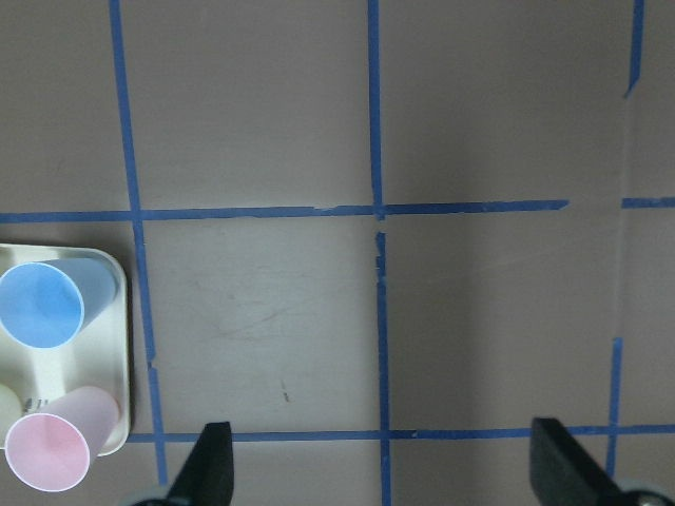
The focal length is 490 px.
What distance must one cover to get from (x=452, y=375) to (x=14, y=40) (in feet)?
1.773

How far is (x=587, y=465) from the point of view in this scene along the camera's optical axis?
11.7cm

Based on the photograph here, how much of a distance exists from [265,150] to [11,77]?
0.825ft

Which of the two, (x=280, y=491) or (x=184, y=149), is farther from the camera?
(x=280, y=491)

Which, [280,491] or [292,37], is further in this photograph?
[280,491]

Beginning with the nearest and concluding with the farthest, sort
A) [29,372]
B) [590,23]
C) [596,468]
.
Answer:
[596,468] < [590,23] < [29,372]

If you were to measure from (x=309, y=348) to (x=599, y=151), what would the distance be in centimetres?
34.6

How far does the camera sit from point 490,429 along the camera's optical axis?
20.48 inches

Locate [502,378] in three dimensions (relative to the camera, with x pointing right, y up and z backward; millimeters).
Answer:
(169, -130, -511)

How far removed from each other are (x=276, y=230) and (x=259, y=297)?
72mm

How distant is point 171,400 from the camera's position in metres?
0.518

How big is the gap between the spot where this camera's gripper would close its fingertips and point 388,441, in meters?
0.392

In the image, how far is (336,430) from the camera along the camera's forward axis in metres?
0.522

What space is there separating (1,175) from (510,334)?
53.4 cm

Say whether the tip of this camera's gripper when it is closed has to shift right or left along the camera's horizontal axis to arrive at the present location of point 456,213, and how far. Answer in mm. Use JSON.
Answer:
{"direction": "right", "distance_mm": 102}

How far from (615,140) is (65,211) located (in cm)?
54.2

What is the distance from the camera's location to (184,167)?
1.566ft

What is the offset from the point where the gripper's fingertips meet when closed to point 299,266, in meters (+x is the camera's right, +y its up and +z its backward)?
(-0.054, 0.046, -0.332)

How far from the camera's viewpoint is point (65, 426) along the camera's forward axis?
1.589ft

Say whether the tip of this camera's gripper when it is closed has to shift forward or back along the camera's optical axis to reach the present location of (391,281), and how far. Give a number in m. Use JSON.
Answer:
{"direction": "forward", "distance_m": 0.334}

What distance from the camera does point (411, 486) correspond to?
0.532 meters

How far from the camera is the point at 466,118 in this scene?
468mm

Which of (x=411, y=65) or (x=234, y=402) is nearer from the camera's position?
(x=411, y=65)

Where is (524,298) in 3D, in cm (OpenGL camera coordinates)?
(18.7, -4.5, -49.6)

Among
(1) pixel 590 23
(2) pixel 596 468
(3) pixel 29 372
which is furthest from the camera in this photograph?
(3) pixel 29 372

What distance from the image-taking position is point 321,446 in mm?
525

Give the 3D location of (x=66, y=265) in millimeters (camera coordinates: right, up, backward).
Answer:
(-241, -9, -430)
